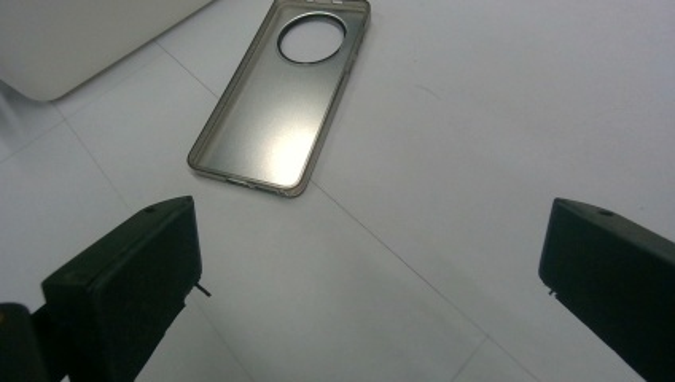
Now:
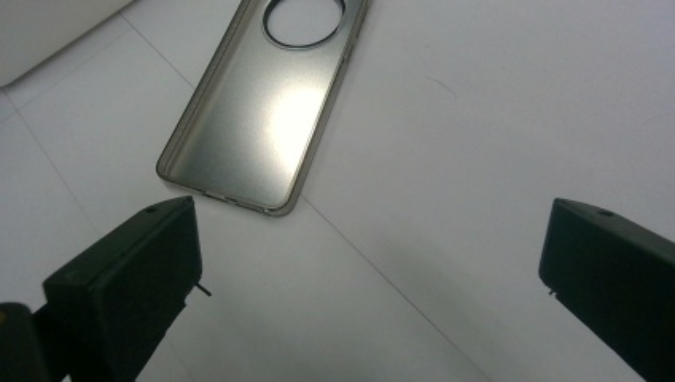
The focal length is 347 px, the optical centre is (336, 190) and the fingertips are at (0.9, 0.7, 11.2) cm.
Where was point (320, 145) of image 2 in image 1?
[327, 139]
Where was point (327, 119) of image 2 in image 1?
[332, 119]
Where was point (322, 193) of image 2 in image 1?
[329, 178]
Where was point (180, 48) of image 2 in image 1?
[207, 67]
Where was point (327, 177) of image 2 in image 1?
[333, 164]
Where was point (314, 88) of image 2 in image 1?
[320, 95]
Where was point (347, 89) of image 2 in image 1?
[349, 96]
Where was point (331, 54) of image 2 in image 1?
[335, 68]
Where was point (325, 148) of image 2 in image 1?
[331, 142]
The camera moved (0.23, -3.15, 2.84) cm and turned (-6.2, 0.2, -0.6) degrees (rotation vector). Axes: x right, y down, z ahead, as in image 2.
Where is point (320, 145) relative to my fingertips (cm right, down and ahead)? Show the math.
In image 1: (327, 139)
Lens distortion: small
Corrected for the turn = (327, 139) rotated by (6.2, -0.2, 0.6) degrees = (326, 100)
Parallax in y = 100 − 145 = -45 px
Pixels from centre = 100 − 190 = -90 px
Depth = (focal length × move down − pixels from centre × move ahead) ÷ parallax = (347 × (-3.15) − (-90) × 2.84) ÷ (-45) = (-1093.05 − (-255.6)) ÷ (-45) = -837.45 ÷ (-45) = 18.6 cm
Right of the camera = (x − centre x) × depth ÷ focal length = (320 − 336) × 18.6 ÷ 347 = -0.9 cm
Down from the camera = (y − centre y) × depth ÷ focal length = (145 − 190) × 18.6 ÷ 347 = -2.4 cm
From the fingertips = (right, down, depth) − fingertips = (-0.9, -2.4, 18.6) − (0.9, 0.7, 11.2) = (-1.8, -3.1, 7.4) cm
If I closed now, would that point be between the fingertips? no
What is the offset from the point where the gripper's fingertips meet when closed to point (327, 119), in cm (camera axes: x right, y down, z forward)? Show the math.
In image 1: (332, 119)
Lens distortion: small
Corrected for the turn = (332, 119) rotated by (6.2, -0.2, 0.6) degrees = (332, 79)
Parallax in y = 79 − 119 = -40 px
Pixels from centre = 79 − 190 = -111 px
Depth = (focal length × move down − pixels from centre × move ahead) ÷ parallax = (347 × (-3.15) − (-111) × 2.84) ÷ (-40) = (-1093.05 − (-315.24)) ÷ (-40) = -777.81 ÷ (-40) = 19.4 cm
Right of the camera = (x − centre x) × depth ÷ focal length = (327 − 336) × 19.4 ÷ 347 = -0.5 cm
Down from the camera = (y − centre y) × depth ÷ focal length = (119 − 190) × 19.4 ÷ 347 = -4.0 cm
From the fingertips = (right, down, depth) − fingertips = (-0.5, -4.0, 19.4) − (0.9, 0.7, 11.2) = (-1.4, -4.7, 8.2) cm
If I closed now, would that point be between the fingertips? no
